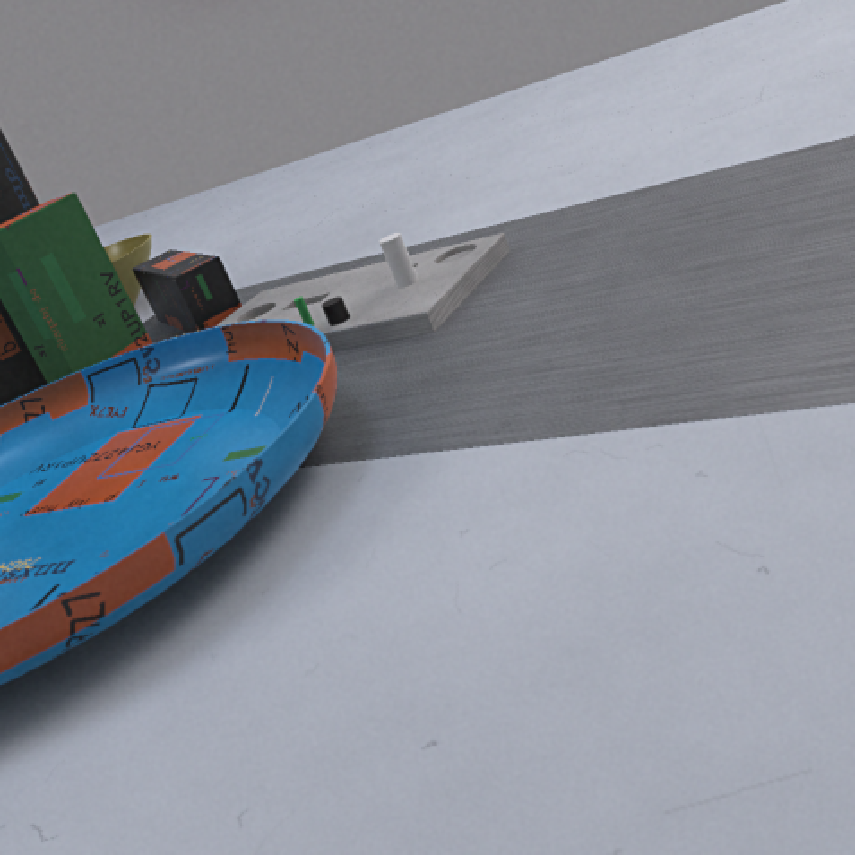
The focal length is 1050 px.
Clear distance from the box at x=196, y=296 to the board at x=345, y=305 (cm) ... 1
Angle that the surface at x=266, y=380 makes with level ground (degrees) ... 26
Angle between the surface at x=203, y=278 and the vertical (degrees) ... 1
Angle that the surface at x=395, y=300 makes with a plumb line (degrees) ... 90
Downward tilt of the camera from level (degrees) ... 22
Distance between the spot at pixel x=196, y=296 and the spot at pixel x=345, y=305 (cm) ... 14
